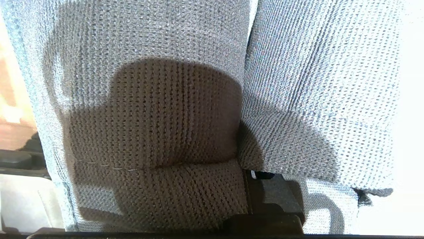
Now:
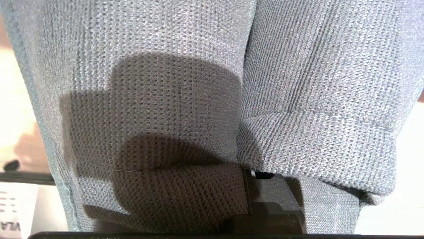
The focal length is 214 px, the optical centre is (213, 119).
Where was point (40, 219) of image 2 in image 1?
[10, 212]
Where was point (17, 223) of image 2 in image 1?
out of view
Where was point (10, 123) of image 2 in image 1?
out of view
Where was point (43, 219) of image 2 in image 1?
[12, 212]
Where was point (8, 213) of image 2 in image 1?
out of view
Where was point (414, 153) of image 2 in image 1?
out of view
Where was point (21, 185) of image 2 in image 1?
out of view
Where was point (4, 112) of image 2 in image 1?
out of view
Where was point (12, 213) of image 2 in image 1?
out of view
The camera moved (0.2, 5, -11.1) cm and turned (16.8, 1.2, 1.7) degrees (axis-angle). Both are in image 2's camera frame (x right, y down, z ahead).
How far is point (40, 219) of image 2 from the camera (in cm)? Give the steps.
Match in image 1: (10, 212)
Lens distortion: small
Corrected for the turn = (10, 212) rotated by (-16.8, -1.2, -1.7) degrees = (-39, 312)
Parallax in y = 312 − 219 = 93 px
Pixels from centre = 312 − 119 = 193 px
Depth = (focal length × move down − pixels from centre × move ahead) / parallax = (214 × 5 − 193 × (-11.1)) / 93 = (1070 − (-2142.3)) / 93 = 3212.3 / 93 = 34.5 cm
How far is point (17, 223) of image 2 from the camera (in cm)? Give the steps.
Match in image 1: out of view, so can't triangulate
Estimated depth ≈ 34.1 cm
